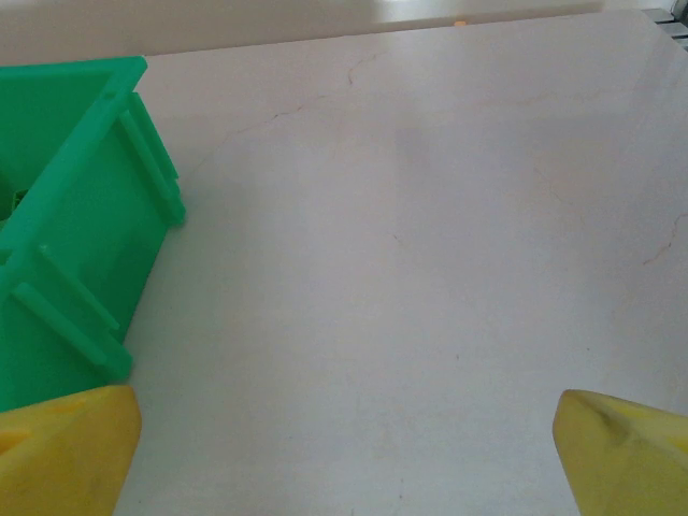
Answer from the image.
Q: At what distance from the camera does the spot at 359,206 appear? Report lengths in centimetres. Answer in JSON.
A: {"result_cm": 23.1}
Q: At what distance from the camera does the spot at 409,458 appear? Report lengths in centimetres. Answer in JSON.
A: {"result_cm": 14.8}
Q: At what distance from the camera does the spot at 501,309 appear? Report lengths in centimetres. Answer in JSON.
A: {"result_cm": 18.2}
